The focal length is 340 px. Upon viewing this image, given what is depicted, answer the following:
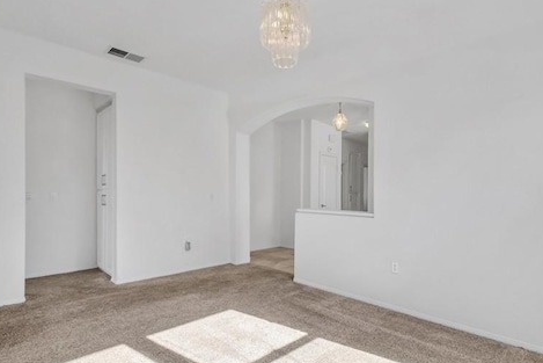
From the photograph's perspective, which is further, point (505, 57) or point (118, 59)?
point (118, 59)

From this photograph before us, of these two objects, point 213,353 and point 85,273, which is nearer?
point 213,353

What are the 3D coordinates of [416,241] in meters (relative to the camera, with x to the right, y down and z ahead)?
(1.40, 0.58, 3.24)

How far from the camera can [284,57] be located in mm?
2399

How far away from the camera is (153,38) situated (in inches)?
144

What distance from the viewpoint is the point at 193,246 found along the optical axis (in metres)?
5.09

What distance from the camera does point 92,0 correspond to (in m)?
2.92

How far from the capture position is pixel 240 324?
2989mm

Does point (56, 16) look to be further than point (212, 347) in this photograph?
Yes

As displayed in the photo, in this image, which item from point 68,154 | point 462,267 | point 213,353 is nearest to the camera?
point 213,353

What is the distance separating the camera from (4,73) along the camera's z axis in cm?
356

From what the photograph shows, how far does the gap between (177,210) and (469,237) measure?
3674mm

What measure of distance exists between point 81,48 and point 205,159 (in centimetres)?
210

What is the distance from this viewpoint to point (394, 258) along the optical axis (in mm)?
3396

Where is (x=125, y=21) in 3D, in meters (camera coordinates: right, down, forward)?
(-1.36, -1.49, 3.28)

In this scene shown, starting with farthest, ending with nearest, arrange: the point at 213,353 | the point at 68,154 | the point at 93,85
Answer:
the point at 68,154 → the point at 93,85 → the point at 213,353

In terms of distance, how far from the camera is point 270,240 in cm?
723

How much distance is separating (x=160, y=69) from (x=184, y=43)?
96cm

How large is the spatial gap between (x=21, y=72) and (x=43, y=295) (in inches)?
94.2

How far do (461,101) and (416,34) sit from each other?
783 millimetres

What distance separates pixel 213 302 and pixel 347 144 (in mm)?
6901

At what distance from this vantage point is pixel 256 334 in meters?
2.77

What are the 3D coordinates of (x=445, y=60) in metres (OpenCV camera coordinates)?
(1.57, -1.09, 3.07)
